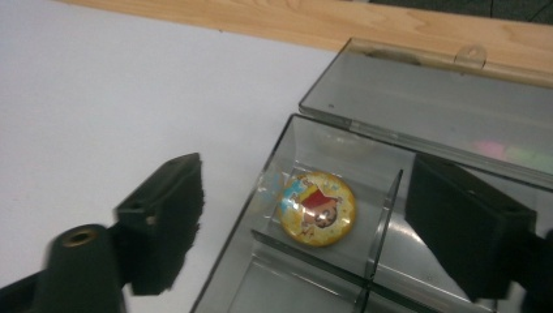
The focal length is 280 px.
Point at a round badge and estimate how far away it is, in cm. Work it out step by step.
Position in the image: (316, 213)
Opposite edges: (282, 197), (352, 220)
Size in pixels = √((352 − 282)² + (220 − 197)²) = 74 px
Actual size ≈ 4.2 cm
Distance = focal length × actual size / size in pixels = 280 × 4.2 / 74 = 15.9 cm
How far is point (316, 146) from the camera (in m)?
0.169
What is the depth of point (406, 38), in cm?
26.2
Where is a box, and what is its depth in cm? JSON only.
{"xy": [398, 102], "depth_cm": 20.1}
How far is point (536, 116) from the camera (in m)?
0.184
